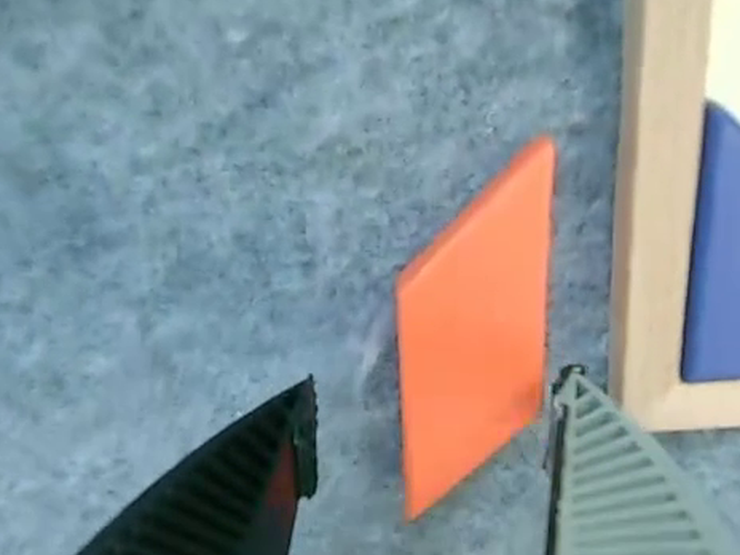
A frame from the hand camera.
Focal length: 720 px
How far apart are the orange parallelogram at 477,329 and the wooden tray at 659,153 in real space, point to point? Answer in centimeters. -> approx. 4.0 centimeters
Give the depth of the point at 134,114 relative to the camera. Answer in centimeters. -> approx. 12.0 centimeters
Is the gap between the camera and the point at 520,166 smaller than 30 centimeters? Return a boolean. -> true
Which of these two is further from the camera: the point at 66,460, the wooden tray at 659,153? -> the point at 66,460
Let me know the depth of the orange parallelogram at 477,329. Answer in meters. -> approx. 0.125 meters
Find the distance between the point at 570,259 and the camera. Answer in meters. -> approx. 0.128 meters
